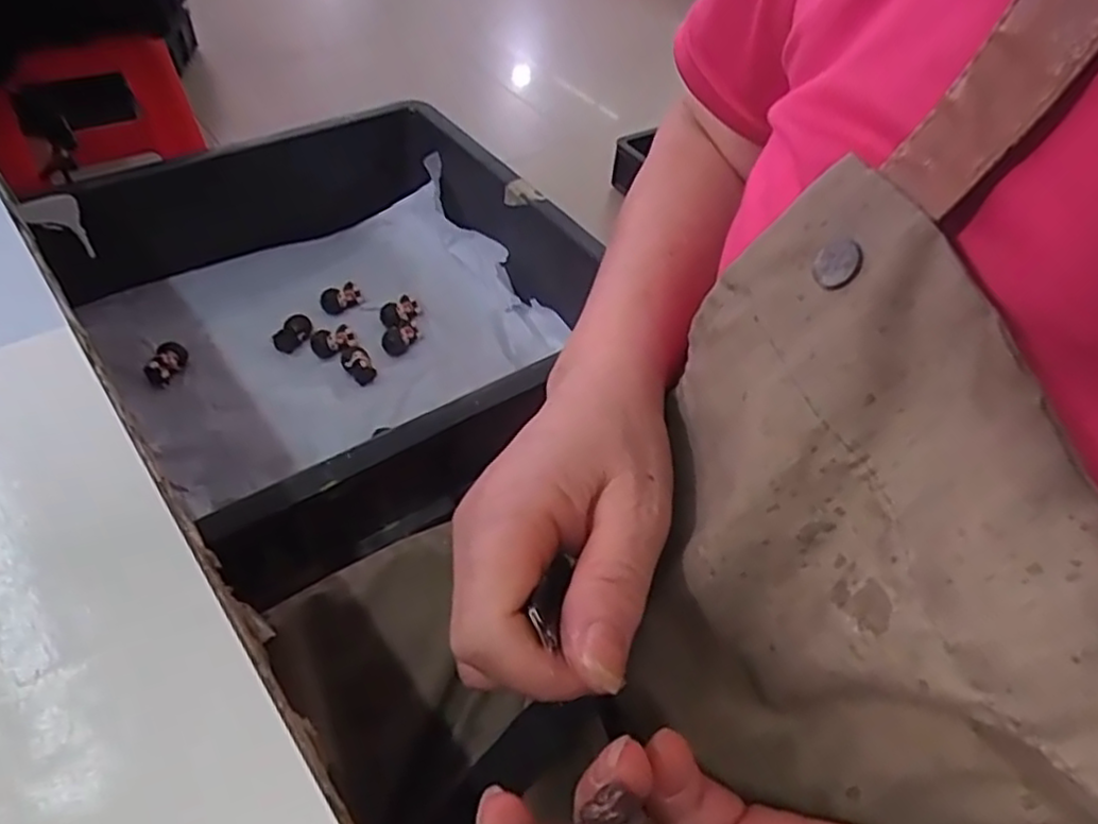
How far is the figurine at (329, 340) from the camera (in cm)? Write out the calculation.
Endpoints: (311, 349), (351, 329)
Actual span ≈ 4.2 cm
Span in the image = √((351 - 311)² + (349 - 329)²) = 45 px
Focal length ≈ 730 px
Distance = focal length · actual span / span in the image = 730 · 4.2 / 45 = 68.1 cm
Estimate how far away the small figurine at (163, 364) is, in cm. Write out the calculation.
Endpoints: (180, 344), (151, 385)
Actual span ≈ 4.5 cm
Span in the image = √((180 - 151)² + (385 - 344)²) = 50 px
Distance = focal length · actual span / span in the image = 730 · 4.5 / 50 = 65.7 cm
